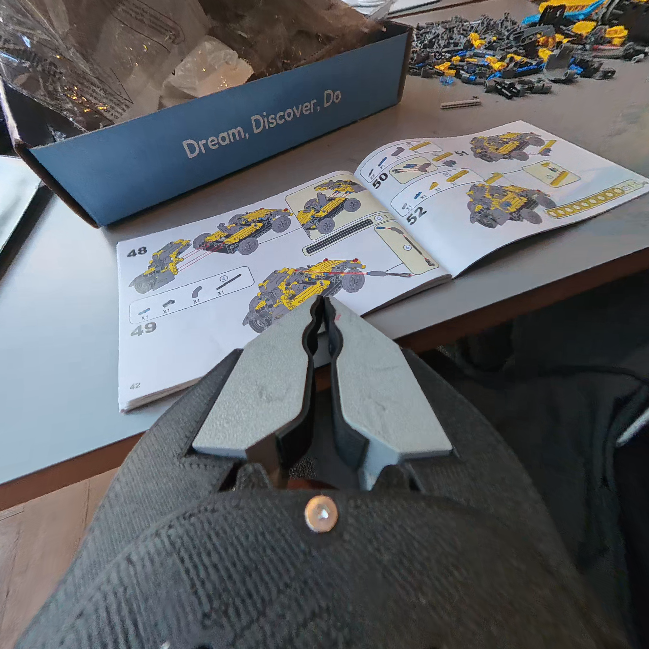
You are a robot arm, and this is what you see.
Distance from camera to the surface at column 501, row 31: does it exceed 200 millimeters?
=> Yep
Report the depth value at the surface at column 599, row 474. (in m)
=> Roughly 0.17 meters
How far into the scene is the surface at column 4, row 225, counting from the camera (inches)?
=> Roughly 8 inches
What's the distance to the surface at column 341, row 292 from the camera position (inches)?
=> Roughly 6 inches
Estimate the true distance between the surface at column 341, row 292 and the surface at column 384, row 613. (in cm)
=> Roughly 13 centimeters
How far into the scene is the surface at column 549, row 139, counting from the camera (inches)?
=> Roughly 9 inches
